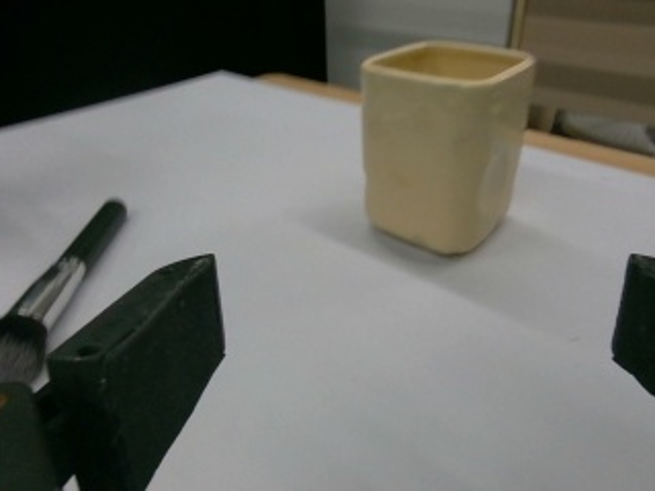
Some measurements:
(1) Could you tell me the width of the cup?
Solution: ~9.4 cm.
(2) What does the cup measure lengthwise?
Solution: ~13.8 cm.
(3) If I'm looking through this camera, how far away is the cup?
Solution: ~21.9 cm.
